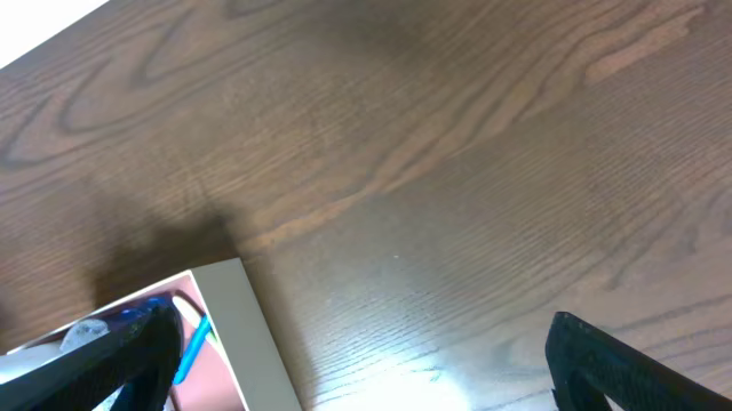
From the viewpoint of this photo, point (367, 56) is 385 millimetres away.
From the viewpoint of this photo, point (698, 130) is 339 millimetres away.
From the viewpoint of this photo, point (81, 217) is 423 millimetres away.
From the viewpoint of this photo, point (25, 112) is 439 millimetres away.
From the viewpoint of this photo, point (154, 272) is 407 millimetres away.
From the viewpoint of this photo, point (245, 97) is 402 millimetres away.
